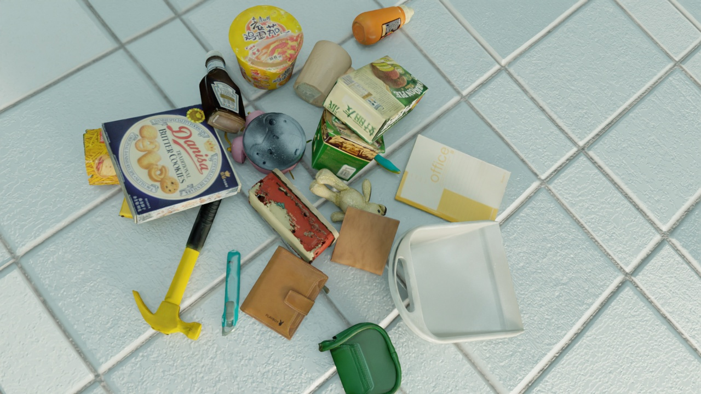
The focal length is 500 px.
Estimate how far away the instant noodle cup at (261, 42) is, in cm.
98.1
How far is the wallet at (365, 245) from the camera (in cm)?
91.6
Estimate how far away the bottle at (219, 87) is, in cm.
94.8
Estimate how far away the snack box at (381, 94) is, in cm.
94.7
